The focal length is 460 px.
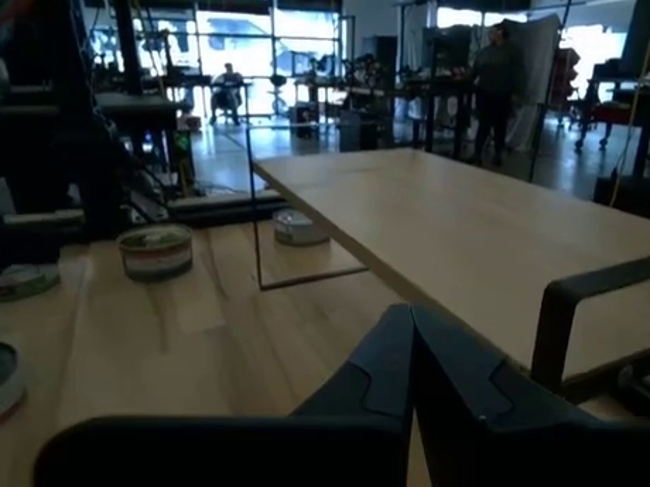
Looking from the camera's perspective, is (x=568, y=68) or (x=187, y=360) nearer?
(x=187, y=360)

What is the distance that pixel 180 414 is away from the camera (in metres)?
0.341

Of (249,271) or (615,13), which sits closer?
(249,271)

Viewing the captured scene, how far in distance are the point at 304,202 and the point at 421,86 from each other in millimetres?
3317

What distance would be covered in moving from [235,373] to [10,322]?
255 millimetres

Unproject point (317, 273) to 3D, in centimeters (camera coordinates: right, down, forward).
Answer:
(-0.8, 3.6, 56.0)

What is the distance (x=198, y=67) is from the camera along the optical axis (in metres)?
3.535

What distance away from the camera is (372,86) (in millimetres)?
3707

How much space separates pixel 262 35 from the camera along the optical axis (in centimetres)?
361.3

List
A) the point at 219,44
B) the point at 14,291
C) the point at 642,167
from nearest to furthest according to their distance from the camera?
the point at 14,291, the point at 642,167, the point at 219,44

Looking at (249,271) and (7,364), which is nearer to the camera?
(7,364)

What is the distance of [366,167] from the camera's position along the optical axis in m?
0.449

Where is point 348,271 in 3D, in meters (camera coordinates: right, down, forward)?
(0.030, 0.035, 0.560)

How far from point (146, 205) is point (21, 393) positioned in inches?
16.99

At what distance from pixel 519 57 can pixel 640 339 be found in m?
3.277

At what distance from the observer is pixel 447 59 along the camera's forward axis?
129.07 inches

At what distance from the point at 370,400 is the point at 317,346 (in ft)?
1.183

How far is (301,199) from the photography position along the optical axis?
1.126ft

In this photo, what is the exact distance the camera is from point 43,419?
34.1 cm

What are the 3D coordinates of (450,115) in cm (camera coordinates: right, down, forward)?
(95.4, -97.7, 340.5)

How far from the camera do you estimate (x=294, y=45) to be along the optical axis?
372.6cm

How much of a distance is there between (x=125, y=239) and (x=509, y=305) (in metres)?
0.499

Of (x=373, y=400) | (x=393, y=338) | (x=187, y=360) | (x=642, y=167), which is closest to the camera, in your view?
(x=373, y=400)
